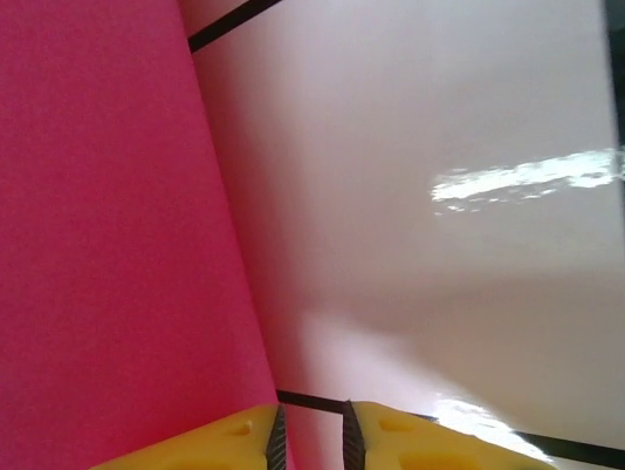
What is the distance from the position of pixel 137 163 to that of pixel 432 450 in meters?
0.078

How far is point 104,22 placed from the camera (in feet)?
0.313

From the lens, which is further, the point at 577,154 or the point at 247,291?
the point at 247,291

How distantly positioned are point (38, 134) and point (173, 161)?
0.096 feet

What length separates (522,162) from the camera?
0.265ft

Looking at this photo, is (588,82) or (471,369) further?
(471,369)

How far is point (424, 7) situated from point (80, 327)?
86 millimetres

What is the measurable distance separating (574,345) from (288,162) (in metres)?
0.072

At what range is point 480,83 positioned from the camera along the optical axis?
82 millimetres

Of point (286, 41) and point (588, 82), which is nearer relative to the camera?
point (588, 82)

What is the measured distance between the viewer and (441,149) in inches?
3.50

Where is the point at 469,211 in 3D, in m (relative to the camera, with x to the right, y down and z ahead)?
(0.030, -0.004, 0.088)

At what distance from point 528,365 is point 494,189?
1.34 inches

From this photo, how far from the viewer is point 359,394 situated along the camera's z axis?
115 millimetres

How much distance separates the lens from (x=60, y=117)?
0.282 feet

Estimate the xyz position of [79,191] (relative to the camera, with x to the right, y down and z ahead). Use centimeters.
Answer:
(-4.4, -0.8, 8.7)

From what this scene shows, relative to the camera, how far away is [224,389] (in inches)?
4.27

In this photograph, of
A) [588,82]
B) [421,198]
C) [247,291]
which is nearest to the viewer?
[588,82]

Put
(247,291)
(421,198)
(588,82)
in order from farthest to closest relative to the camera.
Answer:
(247,291) > (421,198) > (588,82)

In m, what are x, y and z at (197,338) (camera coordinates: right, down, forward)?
(-0.026, 0.024, 0.104)

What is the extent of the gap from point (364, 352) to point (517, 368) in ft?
0.116

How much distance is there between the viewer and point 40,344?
0.078 metres

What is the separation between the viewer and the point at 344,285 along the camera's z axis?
110 mm
